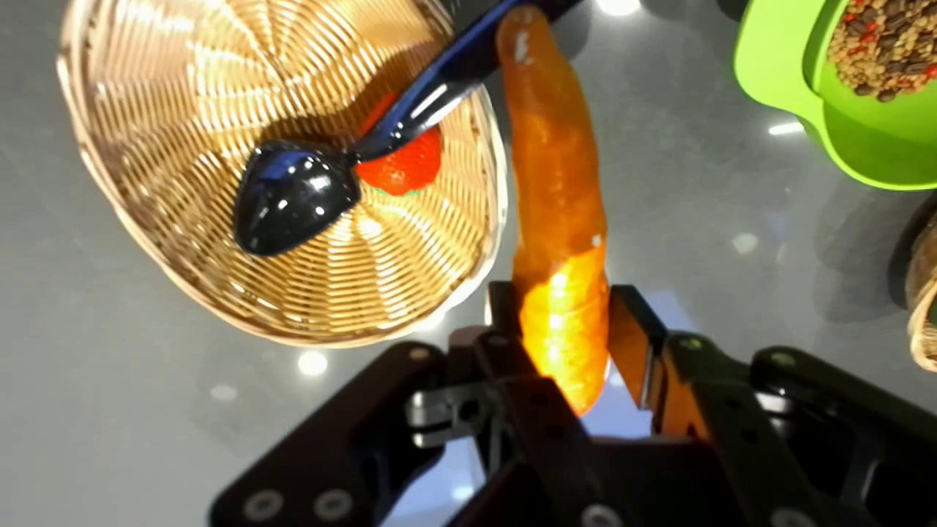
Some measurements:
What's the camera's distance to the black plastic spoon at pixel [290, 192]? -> 26.5cm
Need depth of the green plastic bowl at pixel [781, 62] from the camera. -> 27.1cm
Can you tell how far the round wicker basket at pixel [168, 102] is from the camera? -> 23.6cm
